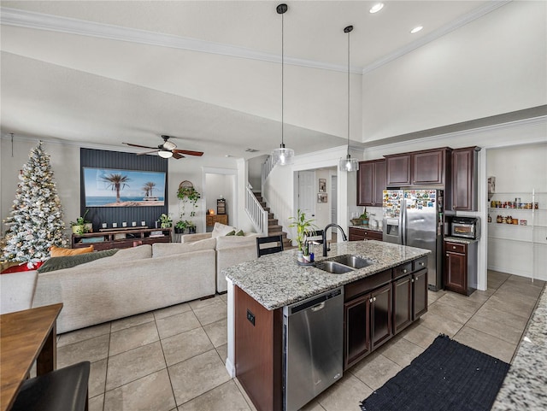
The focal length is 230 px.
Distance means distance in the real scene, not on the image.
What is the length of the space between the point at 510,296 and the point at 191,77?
5.82 metres

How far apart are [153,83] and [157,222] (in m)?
4.71

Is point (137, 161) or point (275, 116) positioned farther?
point (137, 161)

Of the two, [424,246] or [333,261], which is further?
[424,246]

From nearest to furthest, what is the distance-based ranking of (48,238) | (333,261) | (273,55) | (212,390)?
(212,390), (333,261), (273,55), (48,238)

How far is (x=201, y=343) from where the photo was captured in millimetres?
2529

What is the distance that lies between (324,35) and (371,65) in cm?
188

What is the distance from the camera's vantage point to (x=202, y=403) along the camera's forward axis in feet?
5.95

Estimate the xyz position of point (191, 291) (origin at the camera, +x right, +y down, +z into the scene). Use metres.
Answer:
(-1.24, 1.30, 3.43)

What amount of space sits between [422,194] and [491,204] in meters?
2.13

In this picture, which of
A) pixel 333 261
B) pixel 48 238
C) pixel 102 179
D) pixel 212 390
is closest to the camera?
pixel 212 390

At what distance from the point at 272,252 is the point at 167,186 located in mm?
5135

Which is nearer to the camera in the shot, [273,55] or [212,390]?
[212,390]

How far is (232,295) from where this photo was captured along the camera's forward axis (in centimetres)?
205

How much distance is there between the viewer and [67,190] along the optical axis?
5.59m

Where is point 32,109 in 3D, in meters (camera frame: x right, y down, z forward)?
(-3.67, -1.46, 3.48)

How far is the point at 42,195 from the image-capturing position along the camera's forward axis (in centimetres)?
471

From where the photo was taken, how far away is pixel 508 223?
4.62 metres

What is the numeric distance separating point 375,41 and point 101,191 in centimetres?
703

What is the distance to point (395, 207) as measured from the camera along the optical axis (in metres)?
4.38

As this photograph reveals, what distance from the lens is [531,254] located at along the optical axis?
4.36m

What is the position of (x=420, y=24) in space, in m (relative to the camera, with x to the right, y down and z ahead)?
(2.31, -2.84, 3.57)

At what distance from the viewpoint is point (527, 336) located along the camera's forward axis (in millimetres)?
961
